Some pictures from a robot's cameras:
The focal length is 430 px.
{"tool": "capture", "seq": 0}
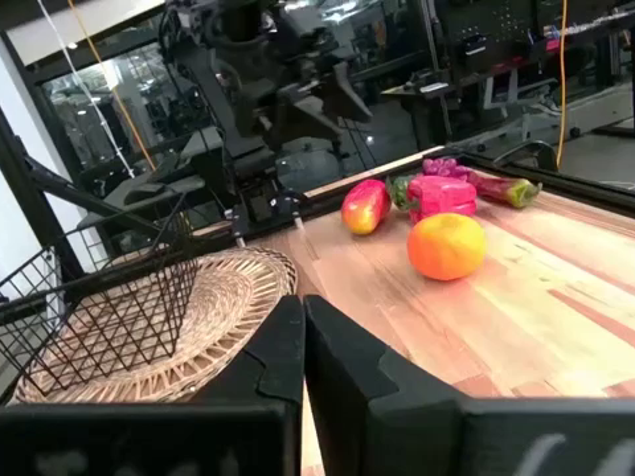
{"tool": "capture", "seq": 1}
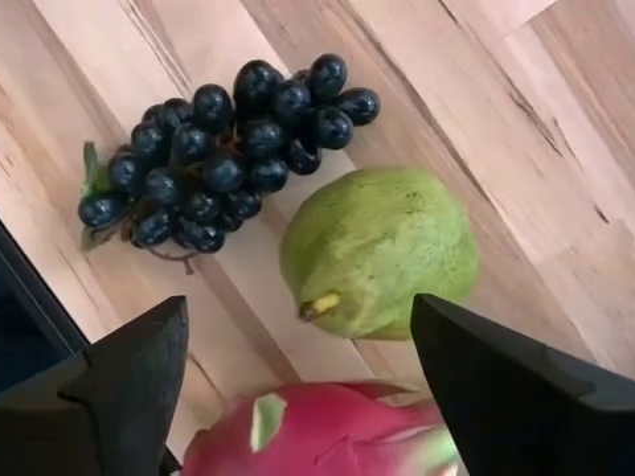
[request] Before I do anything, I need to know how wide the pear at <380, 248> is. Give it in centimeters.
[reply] 7.9 cm
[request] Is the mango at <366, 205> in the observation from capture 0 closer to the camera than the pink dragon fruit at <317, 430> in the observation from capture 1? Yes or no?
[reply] No
